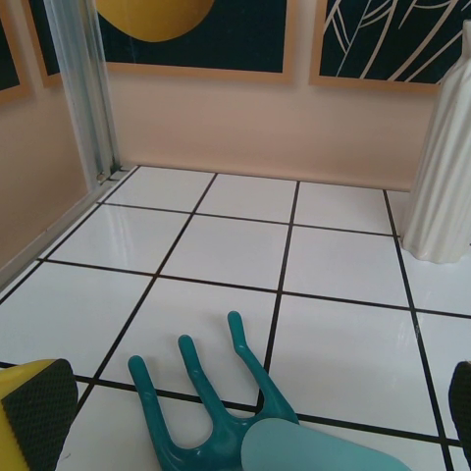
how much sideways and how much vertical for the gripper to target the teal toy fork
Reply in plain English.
The offset is 0.8 inches left and 4.2 inches down.
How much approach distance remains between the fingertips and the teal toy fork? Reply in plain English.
I'd say 2.1 inches.
